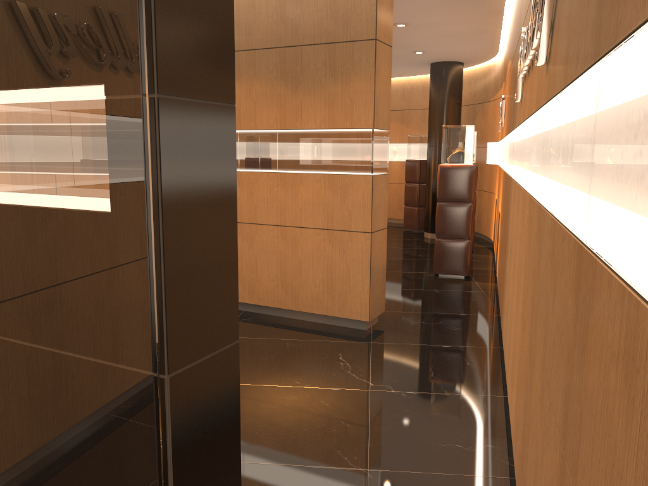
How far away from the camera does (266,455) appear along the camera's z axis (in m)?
3.08

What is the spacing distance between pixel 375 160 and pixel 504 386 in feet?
7.14

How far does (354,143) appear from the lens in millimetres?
5001

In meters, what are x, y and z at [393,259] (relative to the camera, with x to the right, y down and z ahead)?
(1.09, 0.25, 8.78)

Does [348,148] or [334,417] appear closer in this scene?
[334,417]

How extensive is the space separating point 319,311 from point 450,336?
1.25m

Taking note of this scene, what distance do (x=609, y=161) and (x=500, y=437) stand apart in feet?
8.62

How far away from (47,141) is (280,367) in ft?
10.8

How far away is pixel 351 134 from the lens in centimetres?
500

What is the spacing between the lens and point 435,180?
10708 millimetres

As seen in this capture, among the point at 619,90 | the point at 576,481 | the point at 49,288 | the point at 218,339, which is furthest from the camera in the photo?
the point at 218,339

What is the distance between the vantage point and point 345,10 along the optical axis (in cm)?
486

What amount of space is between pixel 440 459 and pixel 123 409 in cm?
201

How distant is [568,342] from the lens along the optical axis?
54.6 inches

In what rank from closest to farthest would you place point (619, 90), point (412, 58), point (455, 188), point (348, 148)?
point (619, 90)
point (348, 148)
point (455, 188)
point (412, 58)

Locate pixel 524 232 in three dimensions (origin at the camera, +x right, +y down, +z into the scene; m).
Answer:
(1.06, -0.06, 2.96)

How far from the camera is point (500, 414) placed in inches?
141

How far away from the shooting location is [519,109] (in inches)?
159

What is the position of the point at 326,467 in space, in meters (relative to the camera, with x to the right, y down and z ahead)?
(0.02, 1.19, 2.97)

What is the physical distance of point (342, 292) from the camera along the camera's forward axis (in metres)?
5.25

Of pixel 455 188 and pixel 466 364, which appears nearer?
pixel 466 364

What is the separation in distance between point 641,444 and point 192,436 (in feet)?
5.01

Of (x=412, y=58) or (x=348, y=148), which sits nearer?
(x=348, y=148)
